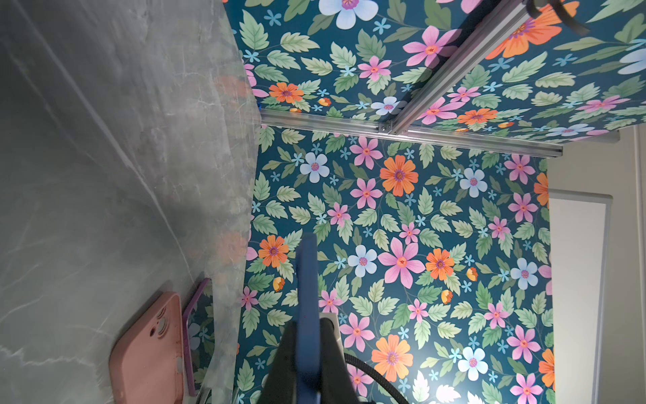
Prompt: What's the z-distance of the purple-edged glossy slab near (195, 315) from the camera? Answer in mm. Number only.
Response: 297

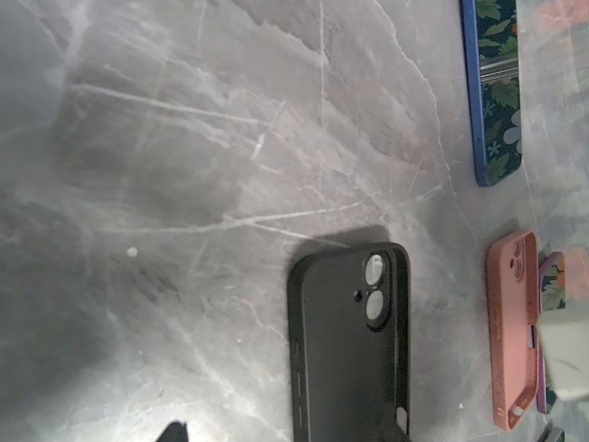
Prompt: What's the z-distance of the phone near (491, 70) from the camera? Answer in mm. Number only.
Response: 266

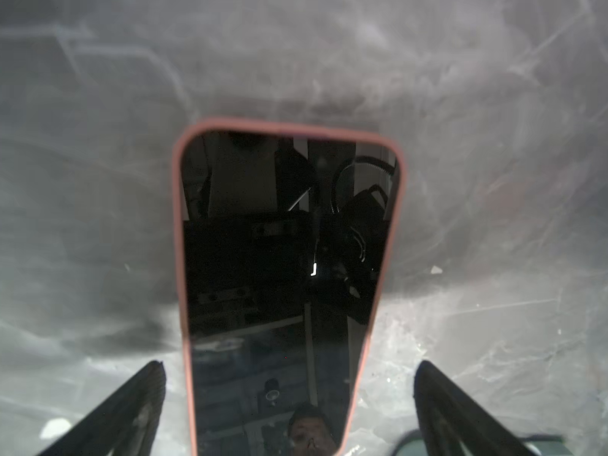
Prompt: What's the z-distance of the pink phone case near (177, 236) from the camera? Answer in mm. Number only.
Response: 88

